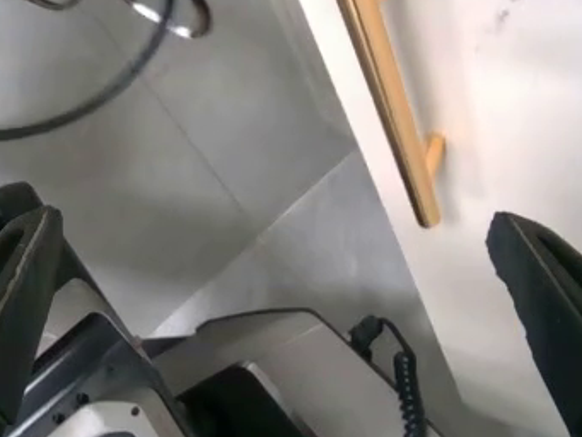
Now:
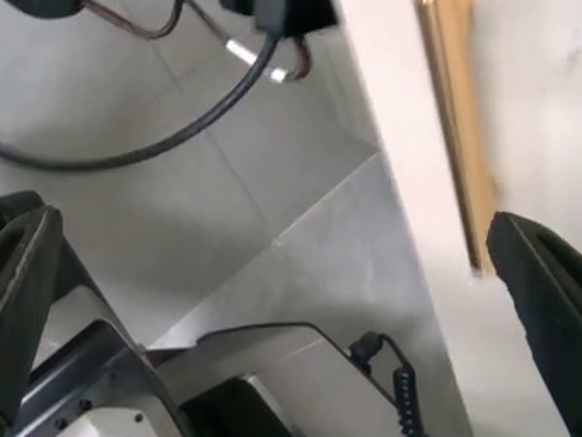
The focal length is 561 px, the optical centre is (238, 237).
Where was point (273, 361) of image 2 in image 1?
[273, 347]
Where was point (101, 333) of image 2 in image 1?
[97, 326]
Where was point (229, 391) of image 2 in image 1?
[229, 379]
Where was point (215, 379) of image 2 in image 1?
[215, 367]
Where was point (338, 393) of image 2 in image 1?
[338, 379]
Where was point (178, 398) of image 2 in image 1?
[176, 389]
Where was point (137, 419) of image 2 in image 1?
[133, 412]
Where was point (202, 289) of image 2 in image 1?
[200, 275]
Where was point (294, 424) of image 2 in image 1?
[294, 411]
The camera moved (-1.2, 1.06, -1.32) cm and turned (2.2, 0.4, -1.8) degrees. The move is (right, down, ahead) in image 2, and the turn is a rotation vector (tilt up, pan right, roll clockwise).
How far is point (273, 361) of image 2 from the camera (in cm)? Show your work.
Match in image 1: (273, 347)
Lens distortion: small
Corrected for the turn = (273, 347) rotated by (-2.2, -0.4, 1.8) degrees = (266, 370)
Parallax in y = 370 − 361 = 9 px, too small to triangulate
Estimated depth ≈ 70.6 cm
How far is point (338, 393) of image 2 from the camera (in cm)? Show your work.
Match in image 1: (338, 379)
Lens distortion: small
Corrected for the turn = (338, 379) rotated by (-2.2, -0.4, 1.8) degrees = (330, 405)
Parallax in y = 405 − 393 = 12 px
Pixels from centre = 405 − 237 = 168 px
Depth = (focal length × move down − pixels from centre × move ahead) ÷ parallax = (561 × 1.06 − 168 × (-1.32)) ÷ 12 = (594.66 − (-221.76)) ÷ 12 = 816.42 ÷ 12 = 68.0 cm
